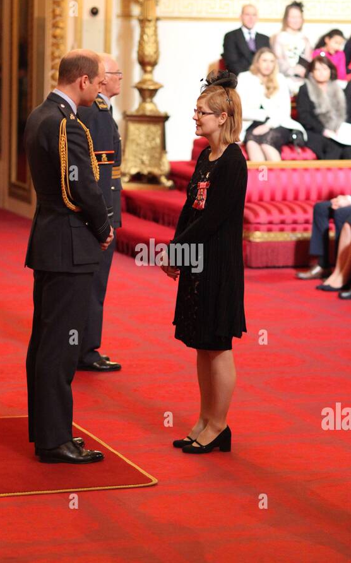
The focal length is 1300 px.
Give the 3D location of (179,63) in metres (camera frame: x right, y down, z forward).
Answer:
(0.04, -2.39, 14.20)

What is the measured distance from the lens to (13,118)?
45.9 ft

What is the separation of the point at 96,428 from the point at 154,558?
1.67 m

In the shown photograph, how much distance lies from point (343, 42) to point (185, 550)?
1007 cm

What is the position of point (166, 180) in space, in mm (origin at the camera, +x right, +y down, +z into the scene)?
(-93, -1029, 13175)

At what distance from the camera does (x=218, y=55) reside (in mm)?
14330

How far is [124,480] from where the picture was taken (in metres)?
5.16

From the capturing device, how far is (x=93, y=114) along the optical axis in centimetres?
677

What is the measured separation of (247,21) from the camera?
1309cm

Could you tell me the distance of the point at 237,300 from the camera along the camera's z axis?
5388mm

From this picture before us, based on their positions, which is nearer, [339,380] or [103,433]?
[103,433]

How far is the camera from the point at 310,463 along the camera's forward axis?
5.49 meters

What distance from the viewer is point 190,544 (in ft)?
14.7

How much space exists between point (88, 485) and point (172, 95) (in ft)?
31.5

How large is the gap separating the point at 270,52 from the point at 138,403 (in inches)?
251

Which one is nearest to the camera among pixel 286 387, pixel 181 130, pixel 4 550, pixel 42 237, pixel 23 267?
pixel 4 550

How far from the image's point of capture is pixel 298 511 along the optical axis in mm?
4863

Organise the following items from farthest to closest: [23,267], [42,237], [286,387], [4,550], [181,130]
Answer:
[181,130] → [23,267] → [286,387] → [42,237] → [4,550]

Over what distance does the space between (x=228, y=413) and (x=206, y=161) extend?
4.60ft

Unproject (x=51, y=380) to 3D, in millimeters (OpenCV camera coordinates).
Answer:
(-507, 404, 5297)

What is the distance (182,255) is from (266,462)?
3.11ft

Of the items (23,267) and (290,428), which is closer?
(290,428)

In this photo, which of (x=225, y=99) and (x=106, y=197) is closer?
(x=225, y=99)
